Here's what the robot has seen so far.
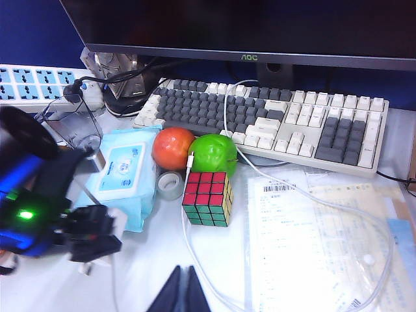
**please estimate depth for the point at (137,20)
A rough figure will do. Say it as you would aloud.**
forty-four centimetres

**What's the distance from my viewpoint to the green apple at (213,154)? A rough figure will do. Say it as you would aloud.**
forty-four centimetres

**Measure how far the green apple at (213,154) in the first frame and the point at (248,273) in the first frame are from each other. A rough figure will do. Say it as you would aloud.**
seventeen centimetres

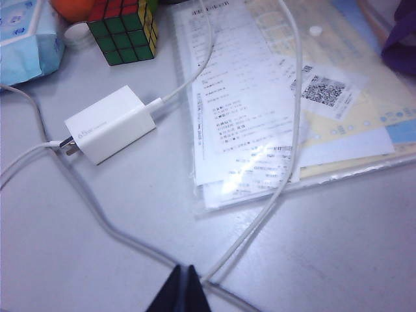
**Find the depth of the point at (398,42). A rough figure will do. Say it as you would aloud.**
twenty-six centimetres

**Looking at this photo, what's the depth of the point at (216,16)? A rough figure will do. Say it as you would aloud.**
thirty-seven centimetres

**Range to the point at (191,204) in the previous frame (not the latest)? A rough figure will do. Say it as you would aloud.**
forty centimetres

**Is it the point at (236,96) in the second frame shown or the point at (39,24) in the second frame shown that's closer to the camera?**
the point at (236,96) in the second frame shown

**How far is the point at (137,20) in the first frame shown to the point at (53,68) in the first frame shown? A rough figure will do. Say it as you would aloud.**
thirty-two centimetres

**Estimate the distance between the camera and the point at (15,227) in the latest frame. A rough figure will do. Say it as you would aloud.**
twenty-five centimetres

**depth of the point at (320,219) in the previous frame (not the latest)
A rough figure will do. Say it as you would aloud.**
forty centimetres

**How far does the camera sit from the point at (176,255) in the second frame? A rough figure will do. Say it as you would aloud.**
twenty-one centimetres

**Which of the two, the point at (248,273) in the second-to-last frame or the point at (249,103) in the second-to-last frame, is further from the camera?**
the point at (249,103) in the second-to-last frame

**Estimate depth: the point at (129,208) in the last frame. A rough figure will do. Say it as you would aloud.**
twenty-four centimetres

